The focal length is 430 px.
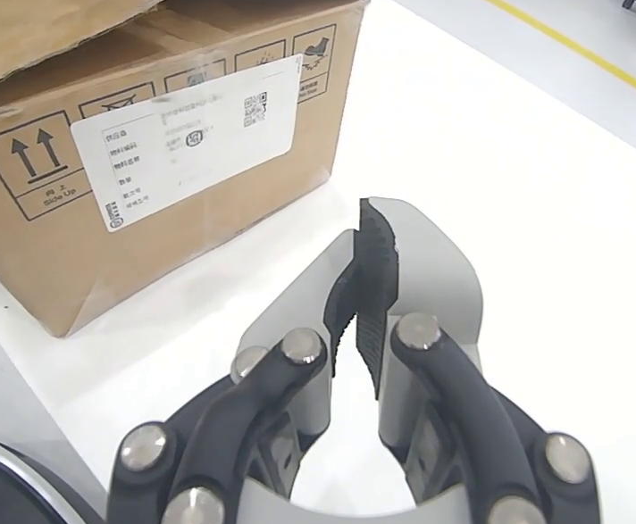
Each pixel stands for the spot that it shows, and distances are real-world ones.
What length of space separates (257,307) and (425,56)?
0.399 meters

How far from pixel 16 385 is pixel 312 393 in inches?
38.05

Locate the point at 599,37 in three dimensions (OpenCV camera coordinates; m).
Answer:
(1.461, -1.175, 1.994)

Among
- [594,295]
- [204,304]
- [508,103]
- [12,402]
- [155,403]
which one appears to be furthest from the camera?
[12,402]

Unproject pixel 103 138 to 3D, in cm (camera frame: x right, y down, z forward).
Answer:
(-9.9, -5.5, 20.0)

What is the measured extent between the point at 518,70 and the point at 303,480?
1.937 metres

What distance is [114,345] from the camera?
0.288 metres

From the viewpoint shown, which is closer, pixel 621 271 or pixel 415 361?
pixel 415 361

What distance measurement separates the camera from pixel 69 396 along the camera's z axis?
270 mm

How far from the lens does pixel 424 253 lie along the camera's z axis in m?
0.101

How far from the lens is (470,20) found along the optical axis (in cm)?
188.1

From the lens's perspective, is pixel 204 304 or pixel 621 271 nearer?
pixel 204 304

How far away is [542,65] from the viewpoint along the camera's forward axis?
1761 millimetres

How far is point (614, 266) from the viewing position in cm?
37.1

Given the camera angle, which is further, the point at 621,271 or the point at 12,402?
the point at 12,402

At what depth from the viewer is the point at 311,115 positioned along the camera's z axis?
0.949 feet

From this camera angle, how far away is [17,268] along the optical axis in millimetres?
218

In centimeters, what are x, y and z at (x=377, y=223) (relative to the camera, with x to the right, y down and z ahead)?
(1.5, -1.0, 11.4)

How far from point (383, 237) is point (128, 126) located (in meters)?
0.152

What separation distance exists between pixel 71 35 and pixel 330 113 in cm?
16.8

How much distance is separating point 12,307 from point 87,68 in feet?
0.618

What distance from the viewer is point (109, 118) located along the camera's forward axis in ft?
0.637

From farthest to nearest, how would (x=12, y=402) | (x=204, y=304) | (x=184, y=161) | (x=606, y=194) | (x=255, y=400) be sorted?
(x=12, y=402)
(x=606, y=194)
(x=204, y=304)
(x=184, y=161)
(x=255, y=400)
